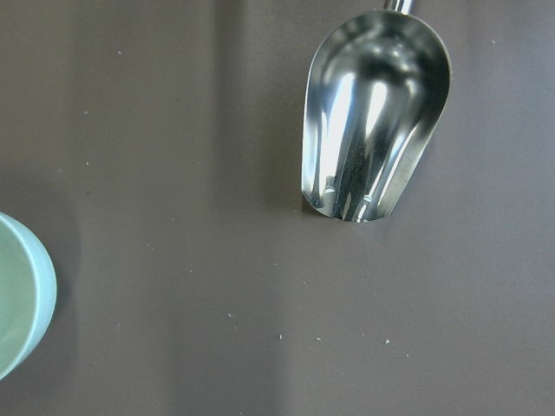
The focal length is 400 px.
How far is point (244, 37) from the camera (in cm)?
32.7
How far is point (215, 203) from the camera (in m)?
0.321
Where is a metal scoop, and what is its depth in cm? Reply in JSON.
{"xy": [380, 74], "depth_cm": 29.6}
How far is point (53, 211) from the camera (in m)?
0.330
